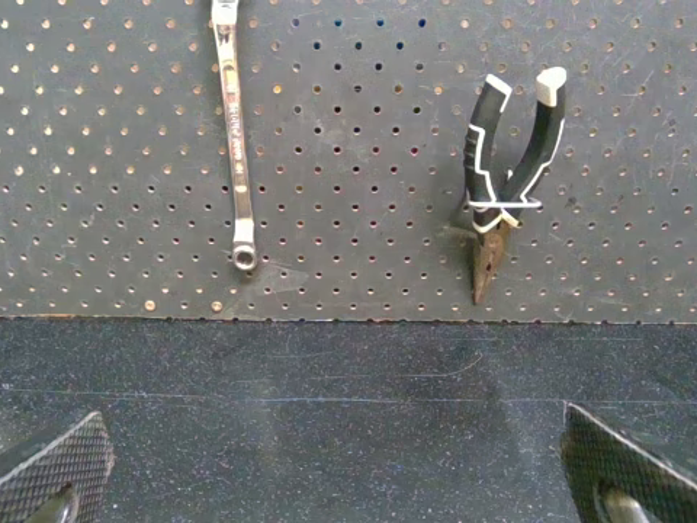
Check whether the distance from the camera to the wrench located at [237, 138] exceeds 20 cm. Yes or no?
yes

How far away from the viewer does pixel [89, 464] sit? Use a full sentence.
The distance between the lens and pixel [89, 464] is 9.0 cm.

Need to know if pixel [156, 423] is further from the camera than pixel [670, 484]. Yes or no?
yes

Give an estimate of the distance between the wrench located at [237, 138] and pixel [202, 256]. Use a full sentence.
Taking depth into account, the wrench located at [237, 138] and pixel [202, 256] are 9.5 cm apart.

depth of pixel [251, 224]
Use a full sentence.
The z-distance from the camera to pixel [251, 224] is 33.0 cm.

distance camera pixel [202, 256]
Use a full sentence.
Pixel [202, 256] has a depth from the camera of 34.4 cm.

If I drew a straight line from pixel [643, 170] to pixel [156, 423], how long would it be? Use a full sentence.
The direct distance between pixel [643, 170] and pixel [156, 423] works out to 35.7 cm.

